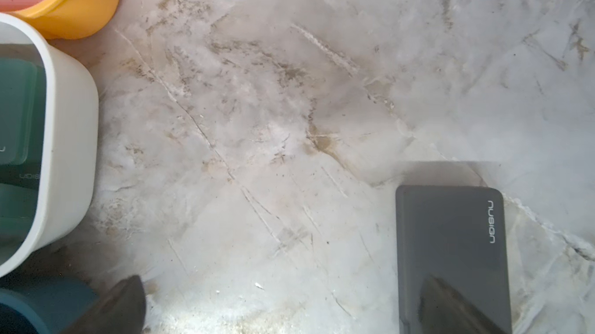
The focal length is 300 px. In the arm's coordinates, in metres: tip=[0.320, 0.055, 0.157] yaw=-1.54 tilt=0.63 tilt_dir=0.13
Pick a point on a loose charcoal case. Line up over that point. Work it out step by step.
Loose charcoal case: at (451, 228)
Where the gripper would land: (296, 223)
Gap right in the image ≈ 0.110 m
Gap up in the image ≈ 0.003 m
Image right, in the arm's axes = (cos(yaw), sin(yaw)) = (cos(-1.54), sin(-1.54)) = (0.031, -1.000)
Image up, in the arm's axes = (-sin(yaw), cos(yaw)) = (1.000, 0.031)
Move = gap right × image right + gap up × image up = 0.110 × (0.031, -1.000) + 0.003 × (1.000, 0.031) = (0.006, -0.110) m
Target = tip + move = (0.320, 0.055) + (0.006, -0.110) = (0.326, -0.055) m
Distance to move = √(0.006² + (-0.110)²) = 0.110 m
Lined up before moving (within 0.02 m)? 0.110 ≥ 0.02, so no
